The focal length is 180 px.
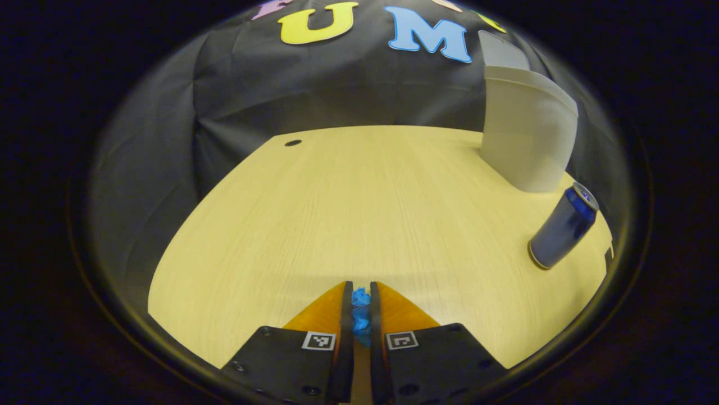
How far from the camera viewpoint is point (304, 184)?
34.6cm

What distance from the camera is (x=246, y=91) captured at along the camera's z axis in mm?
508

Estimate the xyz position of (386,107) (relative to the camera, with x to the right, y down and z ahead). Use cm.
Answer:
(10.9, -44.3, 60.5)

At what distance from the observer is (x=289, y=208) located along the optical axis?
291mm

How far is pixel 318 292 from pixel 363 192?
19.9cm

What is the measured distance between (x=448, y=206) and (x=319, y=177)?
0.26 metres

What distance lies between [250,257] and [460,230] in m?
0.31

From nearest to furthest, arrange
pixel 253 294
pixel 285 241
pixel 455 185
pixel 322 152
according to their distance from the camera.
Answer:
pixel 253 294 → pixel 285 241 → pixel 455 185 → pixel 322 152

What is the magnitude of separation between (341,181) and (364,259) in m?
0.19

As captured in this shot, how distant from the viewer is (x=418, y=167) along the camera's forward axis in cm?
37.4

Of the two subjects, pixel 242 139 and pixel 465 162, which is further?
pixel 242 139

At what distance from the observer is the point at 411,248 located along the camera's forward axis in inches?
8.44

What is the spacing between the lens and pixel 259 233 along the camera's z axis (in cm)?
24.9

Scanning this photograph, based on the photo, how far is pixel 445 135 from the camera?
553mm

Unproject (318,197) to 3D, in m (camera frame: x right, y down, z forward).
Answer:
(-0.071, -0.019, 0.311)

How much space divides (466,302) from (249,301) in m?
0.26

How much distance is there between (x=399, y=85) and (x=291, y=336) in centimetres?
78.8

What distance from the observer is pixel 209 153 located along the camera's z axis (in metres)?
0.70

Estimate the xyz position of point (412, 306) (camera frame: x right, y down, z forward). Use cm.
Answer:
(3.7, 7.8, 10.2)

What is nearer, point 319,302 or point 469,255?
point 319,302

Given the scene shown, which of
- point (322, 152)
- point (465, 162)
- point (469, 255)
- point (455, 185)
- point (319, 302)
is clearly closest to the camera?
point (319, 302)

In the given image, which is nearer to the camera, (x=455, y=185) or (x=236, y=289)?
(x=236, y=289)

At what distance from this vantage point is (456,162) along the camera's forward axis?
0.39m
